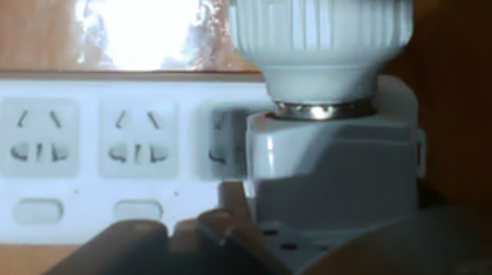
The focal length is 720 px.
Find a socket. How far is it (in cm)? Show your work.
Location: (39, 123)
Opposite edges: (0, 138), (78, 138)
Size in pixels = 78 - 0 = 78 px
Actual size ≈ 3.3 cm
Distance = focal length · actual size / size in pixels = 720 · 3.3 / 78 = 30.5 cm
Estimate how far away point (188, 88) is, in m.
0.30
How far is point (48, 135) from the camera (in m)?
0.30
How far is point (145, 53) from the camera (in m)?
0.33
